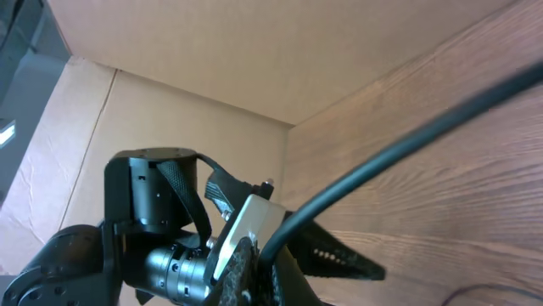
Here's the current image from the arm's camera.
Quick sanity check: the spot at pixel <373, 60> more than 100 centimetres out from the camera?
No.
At what distance from the camera does the spot at pixel <495, 246> appear?
About 39.0 centimetres.
So how far away from us is the spot at pixel <122, 111> in this picture?
About 91.9 centimetres.
What is the depth separation between the spot at pixel <45, 257> and the spot at pixel <104, 88>, the farther of the two?
About 70.0 centimetres.
From where this photo was taken, how far away is the spot at pixel <489, 149>?
About 42.4 centimetres.
What is the Euclidean distance between the spot at pixel <104, 88> and the spot at pixel <373, 60>?
About 83.0 centimetres.
Depth reading at the spot at pixel <97, 65>?
About 90.5 centimetres.
How far is the spot at pixel <45, 257> to the spot at pixel <122, 111>?
About 81.4 centimetres.
